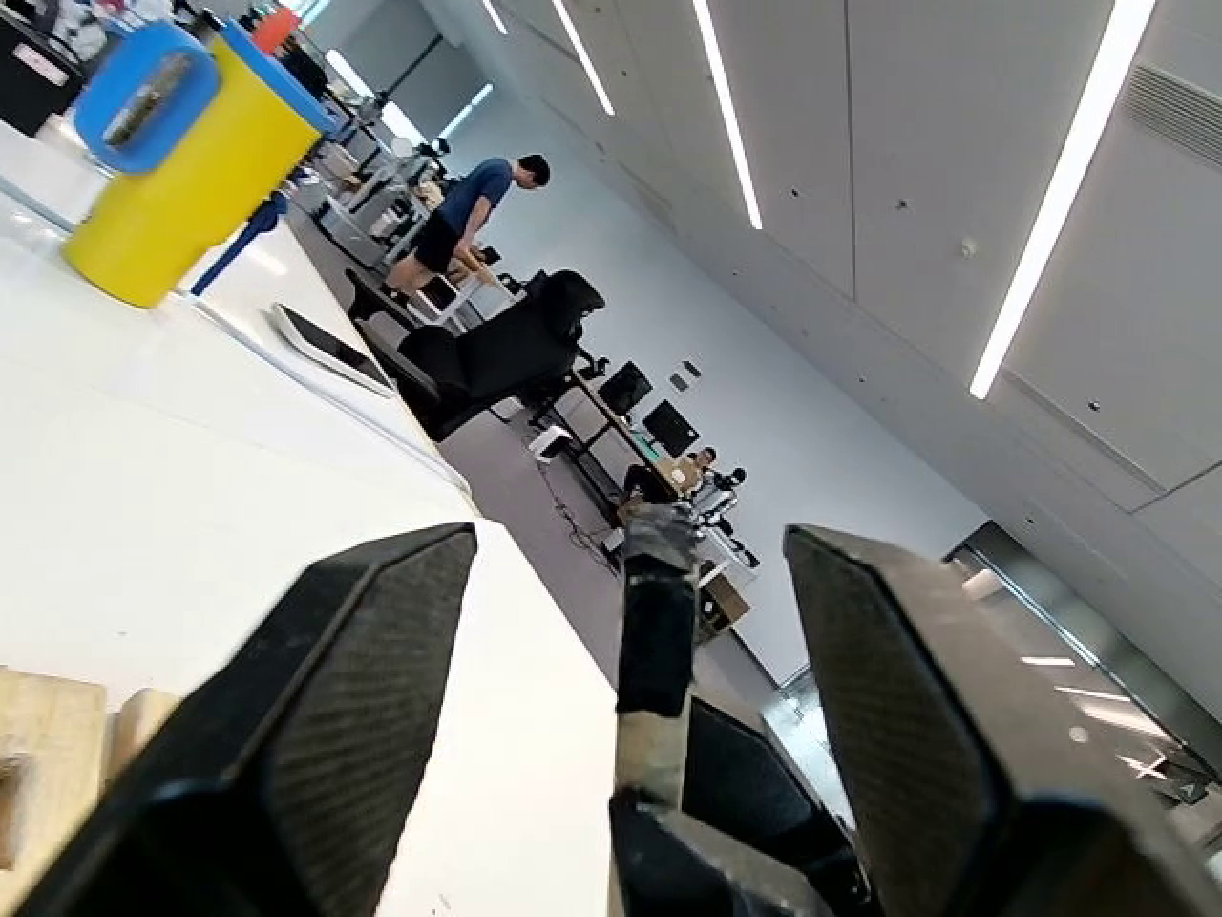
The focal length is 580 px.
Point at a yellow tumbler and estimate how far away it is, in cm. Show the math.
Location: (235, 125)
Edge pixels: (65, 259), (261, 49)
Span in pixels = sqrt((261 - 65)**2 + (259 - 49)**2) = 287 px
Real span ~ 21.0 cm
Distance from the camera = focal length * real span / span in pixels = 580 * 21.0 / 287 = 42.4 cm
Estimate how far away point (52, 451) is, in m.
0.295
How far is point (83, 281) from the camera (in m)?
0.418
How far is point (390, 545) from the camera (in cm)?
8.0
